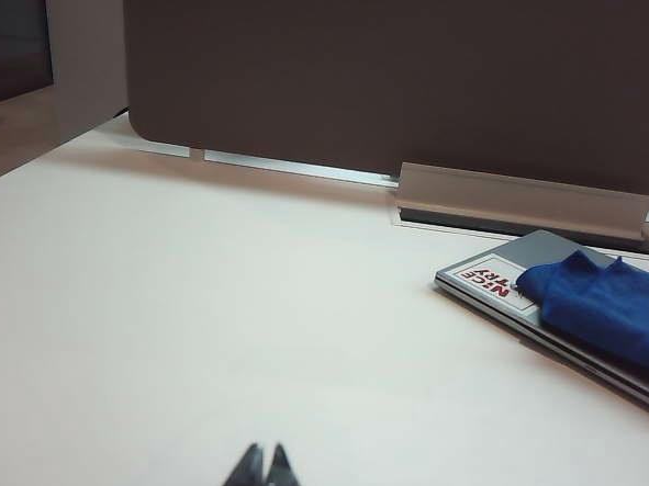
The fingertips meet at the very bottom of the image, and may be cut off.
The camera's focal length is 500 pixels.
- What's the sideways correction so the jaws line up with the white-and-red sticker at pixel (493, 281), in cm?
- About 18.3 cm to the right.
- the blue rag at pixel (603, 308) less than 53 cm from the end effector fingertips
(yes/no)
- yes
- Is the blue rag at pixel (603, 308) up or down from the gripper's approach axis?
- Go down.
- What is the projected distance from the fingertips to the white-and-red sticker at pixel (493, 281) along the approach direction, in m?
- About 0.366 m along the axis.
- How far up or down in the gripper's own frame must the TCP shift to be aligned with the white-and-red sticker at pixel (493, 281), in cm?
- Move 17.7 cm down.
